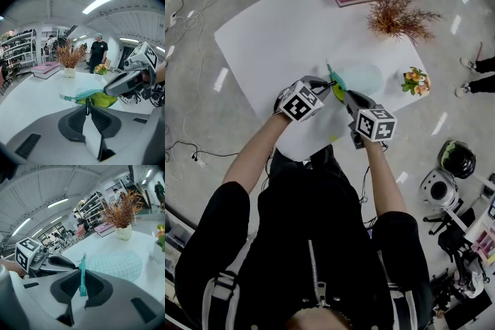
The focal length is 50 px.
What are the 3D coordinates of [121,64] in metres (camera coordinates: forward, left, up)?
(3.490, -3.527, 1.721)

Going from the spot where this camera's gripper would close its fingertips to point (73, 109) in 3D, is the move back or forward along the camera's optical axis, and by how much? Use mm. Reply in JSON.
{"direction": "back", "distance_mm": 25}

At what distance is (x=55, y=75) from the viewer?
38.7 centimetres

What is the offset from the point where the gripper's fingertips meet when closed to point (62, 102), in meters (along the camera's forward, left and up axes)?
(0.088, 0.107, -0.035)

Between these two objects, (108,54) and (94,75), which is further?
(108,54)

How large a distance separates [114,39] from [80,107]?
3.844 m

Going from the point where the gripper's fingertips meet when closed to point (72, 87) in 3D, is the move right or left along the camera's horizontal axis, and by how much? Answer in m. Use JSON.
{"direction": "left", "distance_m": 0.076}

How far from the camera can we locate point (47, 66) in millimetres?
338

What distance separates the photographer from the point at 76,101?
0.124 m

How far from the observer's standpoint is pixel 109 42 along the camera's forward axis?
82.36 inches

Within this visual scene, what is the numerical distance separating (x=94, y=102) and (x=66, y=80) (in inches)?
10.21

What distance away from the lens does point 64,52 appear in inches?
10.07

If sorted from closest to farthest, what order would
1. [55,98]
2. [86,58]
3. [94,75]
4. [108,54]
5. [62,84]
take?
[55,98] → [62,84] → [94,75] → [108,54] → [86,58]

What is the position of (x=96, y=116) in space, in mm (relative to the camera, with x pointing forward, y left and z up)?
(84, -26, -68)

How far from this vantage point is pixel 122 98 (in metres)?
1.149

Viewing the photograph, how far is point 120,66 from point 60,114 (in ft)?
17.298

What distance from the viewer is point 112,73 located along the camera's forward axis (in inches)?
122.02

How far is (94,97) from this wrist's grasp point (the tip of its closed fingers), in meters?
0.030

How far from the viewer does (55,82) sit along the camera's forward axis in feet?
1.014

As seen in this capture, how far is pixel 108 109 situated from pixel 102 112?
1.6 cm

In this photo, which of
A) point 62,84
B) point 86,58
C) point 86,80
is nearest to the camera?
point 62,84

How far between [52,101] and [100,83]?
1.100 ft

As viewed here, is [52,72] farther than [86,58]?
No

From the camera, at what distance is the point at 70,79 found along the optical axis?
0.360 metres

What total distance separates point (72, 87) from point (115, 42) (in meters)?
3.951

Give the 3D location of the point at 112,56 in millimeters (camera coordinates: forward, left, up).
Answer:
(2756, -2001, 1784)

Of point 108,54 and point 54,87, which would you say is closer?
point 54,87
